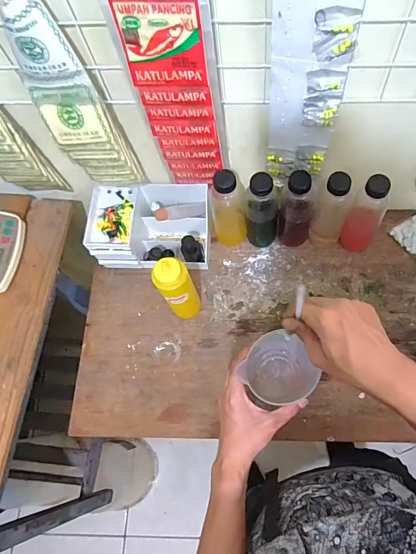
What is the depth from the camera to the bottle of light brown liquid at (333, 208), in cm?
73.3
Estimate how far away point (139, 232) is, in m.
0.73
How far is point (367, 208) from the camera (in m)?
0.70
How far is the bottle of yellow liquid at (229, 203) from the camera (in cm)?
73.9
